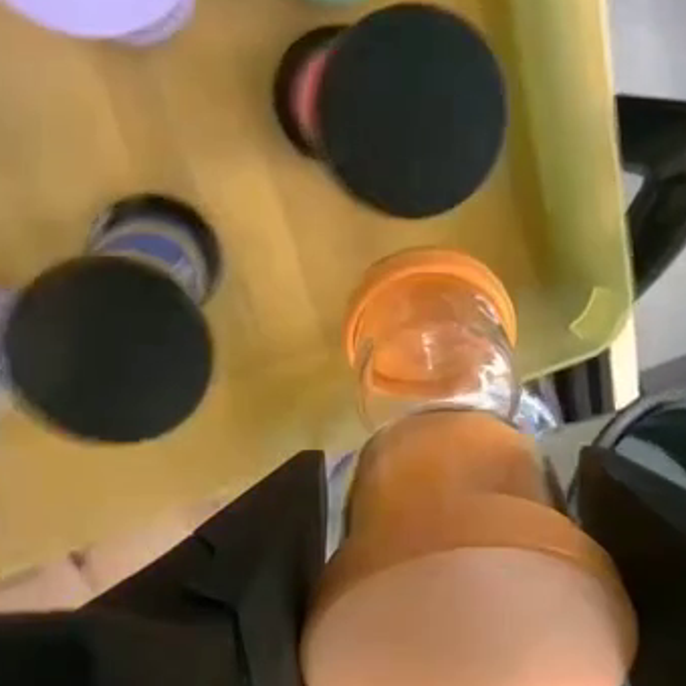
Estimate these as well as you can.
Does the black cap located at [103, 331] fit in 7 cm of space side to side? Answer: yes
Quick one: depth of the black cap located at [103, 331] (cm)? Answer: 14.7 cm or so.
